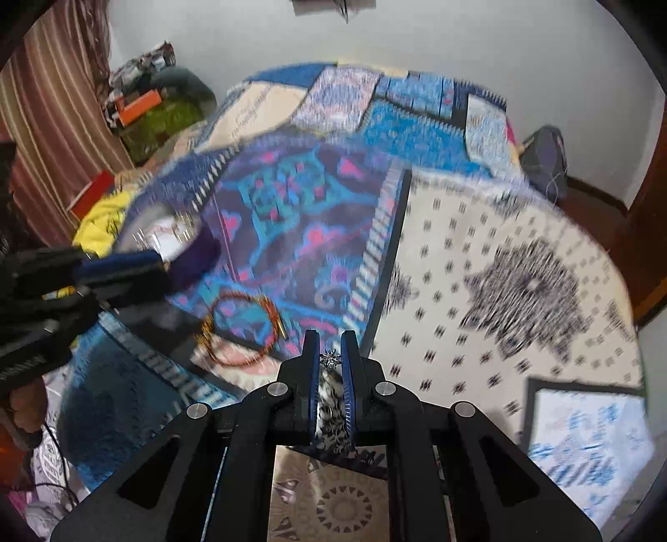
Q: Locate the small silver star-shaped trinket with one point. Format: JSON
A: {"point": [330, 359]}
Q: Give the depth of pixel (x=136, y=272) relative to the camera. Report lengths in centimetres. Format: JSON
A: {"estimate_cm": 10.5}
